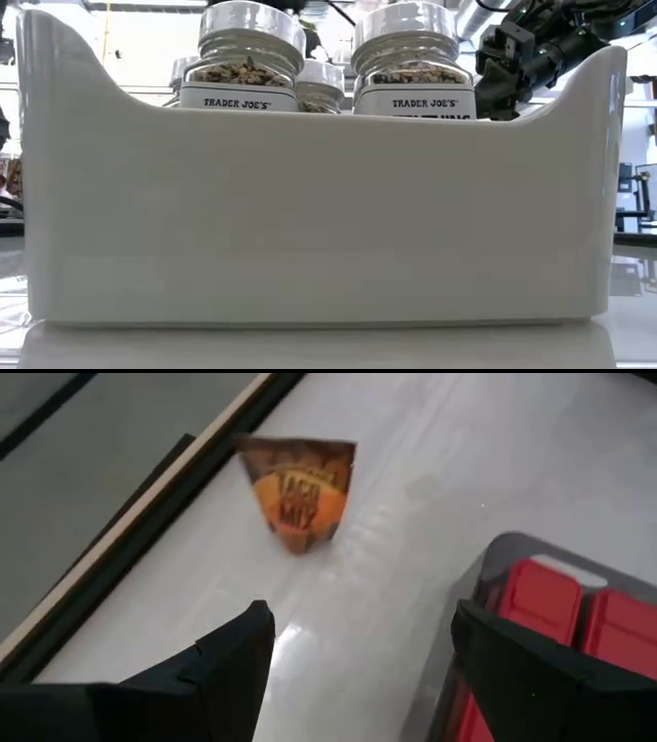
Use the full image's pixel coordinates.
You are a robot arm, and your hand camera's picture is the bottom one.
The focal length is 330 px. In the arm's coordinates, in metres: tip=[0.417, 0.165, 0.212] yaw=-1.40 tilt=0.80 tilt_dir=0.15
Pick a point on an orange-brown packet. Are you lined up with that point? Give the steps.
Orange-brown packet: pixel (299, 490)
Where the gripper would land if lowered straight down: (340, 682)
Gap right in the image ≈ -0.031 m
Gap up in the image ≈ 0.119 m
Image right, in the arm's axes = (cos(yaw), sin(yaw)) = (cos(-1.40), sin(-1.40)) = (0.170, -0.985)
Image up, in the arm's axes = (-sin(yaw), cos(yaw)) = (0.985, 0.170)
Move = gap right * image right + gap up * image up = -0.031 * (0.170, -0.985) + 0.119 * (0.985, 0.170) = (0.112, 0.051) m
New position = tip + move = (0.417, 0.165) + (0.112, 0.051) = (0.529, 0.216) m
Distance to move = sqrt(0.112^2 + 0.051^2) = 0.123 m
Lined up (within 0.02 m)? 0.123 >= 0.02, so no
